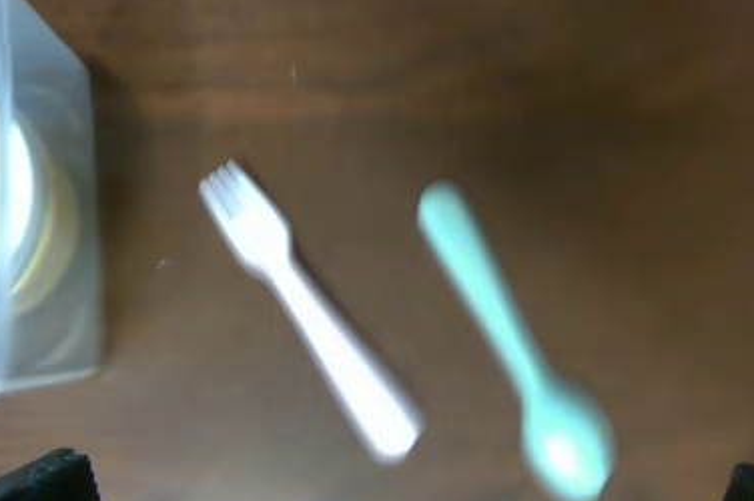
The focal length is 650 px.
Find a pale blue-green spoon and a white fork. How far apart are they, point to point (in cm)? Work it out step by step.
Pale blue-green spoon: pixel (568, 443), depth ~ 29.4 cm
White fork: pixel (251, 223), depth ~ 31.9 cm
Difference across the image ~ 18.0 cm
Depth difference = 31.9 - 29.4 = 2.5 cm
Distance = sqrt(difference across the image**2 + depth difference**2) = sqrt(18.0**2 + 2.5**2) = 18.2 cm
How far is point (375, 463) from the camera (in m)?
0.305
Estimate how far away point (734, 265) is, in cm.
31.0
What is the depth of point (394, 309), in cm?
31.4
